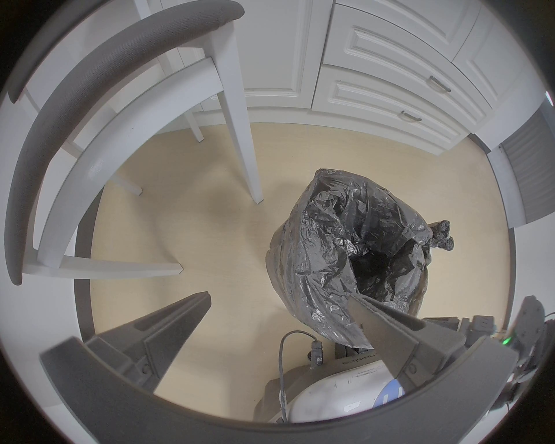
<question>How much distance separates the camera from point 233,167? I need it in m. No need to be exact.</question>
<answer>0.49 m.</answer>
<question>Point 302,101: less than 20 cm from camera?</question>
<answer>No.</answer>
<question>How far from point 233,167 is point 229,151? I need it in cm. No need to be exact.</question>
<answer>8 cm.</answer>
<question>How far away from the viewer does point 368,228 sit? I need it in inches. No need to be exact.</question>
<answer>9 in.</answer>
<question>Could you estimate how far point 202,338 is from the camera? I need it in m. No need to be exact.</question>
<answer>0.36 m.</answer>
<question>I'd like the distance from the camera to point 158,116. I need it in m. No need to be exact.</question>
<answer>0.10 m.</answer>
